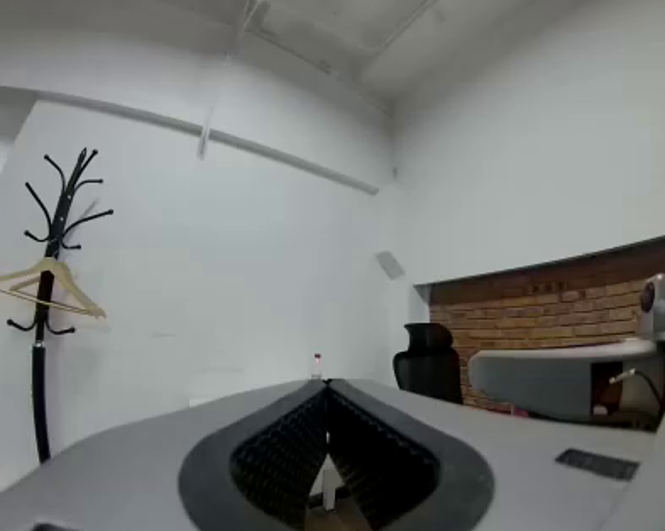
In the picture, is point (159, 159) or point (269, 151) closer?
point (159, 159)

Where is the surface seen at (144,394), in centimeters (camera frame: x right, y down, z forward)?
(-86.2, 61.6, 96.4)

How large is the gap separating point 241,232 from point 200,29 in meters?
1.641

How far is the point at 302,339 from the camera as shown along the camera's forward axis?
1.439 meters

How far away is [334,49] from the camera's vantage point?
1.822 meters

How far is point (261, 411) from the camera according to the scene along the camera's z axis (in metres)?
0.081

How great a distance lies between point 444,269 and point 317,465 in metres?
1.644

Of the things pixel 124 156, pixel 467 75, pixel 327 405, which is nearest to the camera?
pixel 327 405

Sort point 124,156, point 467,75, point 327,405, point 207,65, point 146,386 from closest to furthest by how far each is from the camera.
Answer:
point 327,405
point 146,386
point 124,156
point 207,65
point 467,75

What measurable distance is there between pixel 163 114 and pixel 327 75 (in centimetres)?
144.1

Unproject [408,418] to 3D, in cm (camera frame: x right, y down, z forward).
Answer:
(2.4, 4.9, 7.4)

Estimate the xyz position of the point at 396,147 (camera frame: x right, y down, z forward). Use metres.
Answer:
(0.577, -1.042, 2.094)

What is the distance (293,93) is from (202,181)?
101.0cm

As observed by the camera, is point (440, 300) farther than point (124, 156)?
Yes

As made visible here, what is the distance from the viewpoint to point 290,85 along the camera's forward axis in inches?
65.34

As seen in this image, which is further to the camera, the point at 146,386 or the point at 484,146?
the point at 484,146

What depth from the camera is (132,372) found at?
37.70 inches

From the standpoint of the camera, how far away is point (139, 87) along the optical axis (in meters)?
1.074

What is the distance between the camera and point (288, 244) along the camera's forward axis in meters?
1.506

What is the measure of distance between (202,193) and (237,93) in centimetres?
76.5

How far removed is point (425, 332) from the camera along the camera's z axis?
1.358 m

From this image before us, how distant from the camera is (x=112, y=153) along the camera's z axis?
1.031 metres

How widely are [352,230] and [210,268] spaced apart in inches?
38.69
